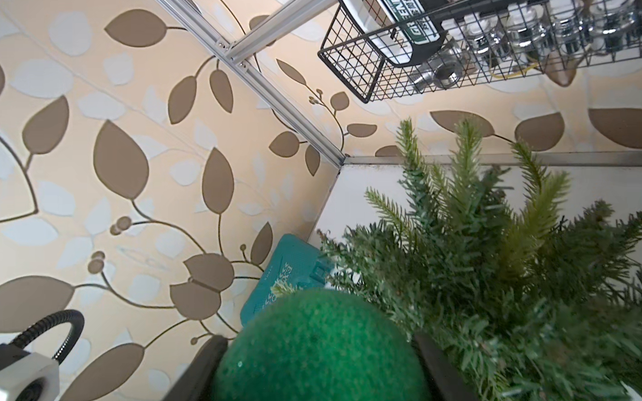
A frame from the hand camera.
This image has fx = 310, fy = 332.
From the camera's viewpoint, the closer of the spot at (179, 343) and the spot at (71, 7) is the spot at (71, 7).
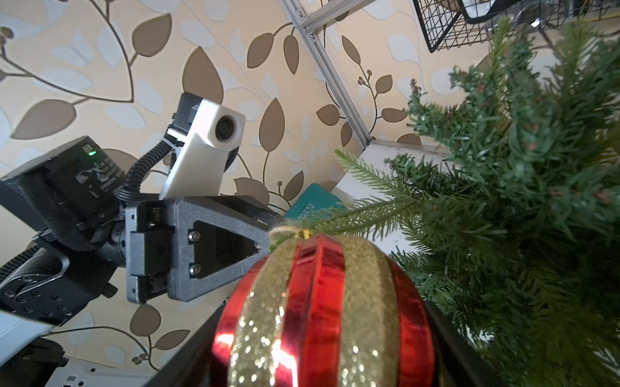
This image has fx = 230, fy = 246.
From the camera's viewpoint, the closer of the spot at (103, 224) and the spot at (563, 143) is the spot at (563, 143).
